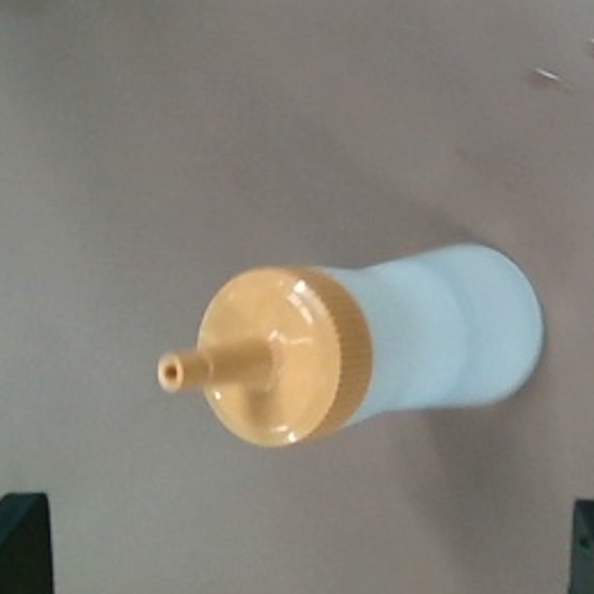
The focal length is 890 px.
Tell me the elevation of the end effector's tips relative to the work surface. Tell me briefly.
The tips are 0.234 meters up.

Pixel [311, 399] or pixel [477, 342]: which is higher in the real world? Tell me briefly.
It's pixel [311, 399].

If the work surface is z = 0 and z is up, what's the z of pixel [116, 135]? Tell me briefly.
It's 0.000 meters up.

